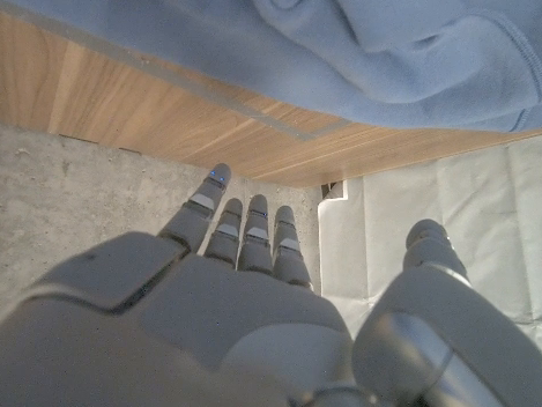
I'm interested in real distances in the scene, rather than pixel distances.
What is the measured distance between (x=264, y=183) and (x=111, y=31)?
42.9cm

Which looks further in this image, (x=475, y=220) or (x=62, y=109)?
(x=475, y=220)

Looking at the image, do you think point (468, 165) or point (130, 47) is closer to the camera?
point (130, 47)

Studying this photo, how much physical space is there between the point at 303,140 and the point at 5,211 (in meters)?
0.375

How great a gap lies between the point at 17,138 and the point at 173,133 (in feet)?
0.593

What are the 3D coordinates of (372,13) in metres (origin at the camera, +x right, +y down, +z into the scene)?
(0.047, -0.081, 0.119)

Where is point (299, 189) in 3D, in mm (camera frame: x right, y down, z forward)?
(77, -34, 675)

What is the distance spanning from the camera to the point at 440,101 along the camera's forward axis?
234mm

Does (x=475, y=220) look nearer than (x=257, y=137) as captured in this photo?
No

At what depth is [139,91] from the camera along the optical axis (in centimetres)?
25.9

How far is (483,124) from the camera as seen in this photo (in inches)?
10.35

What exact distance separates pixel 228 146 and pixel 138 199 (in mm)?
163

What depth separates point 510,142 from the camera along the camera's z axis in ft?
1.290

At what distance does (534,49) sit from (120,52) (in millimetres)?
304

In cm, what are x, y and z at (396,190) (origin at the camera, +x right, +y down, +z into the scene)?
(26.0, -2.5, 52.1)

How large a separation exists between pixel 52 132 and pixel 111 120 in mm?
94

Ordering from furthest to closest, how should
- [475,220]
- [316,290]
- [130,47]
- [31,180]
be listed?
[316,290], [475,220], [31,180], [130,47]

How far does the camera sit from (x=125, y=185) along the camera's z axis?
15.80 inches

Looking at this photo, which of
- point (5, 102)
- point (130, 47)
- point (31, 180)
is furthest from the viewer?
point (31, 180)

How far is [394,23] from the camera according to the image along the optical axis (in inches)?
5.10

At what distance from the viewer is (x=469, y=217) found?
1.416 ft

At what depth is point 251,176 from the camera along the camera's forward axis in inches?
21.72

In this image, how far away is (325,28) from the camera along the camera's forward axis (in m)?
0.128
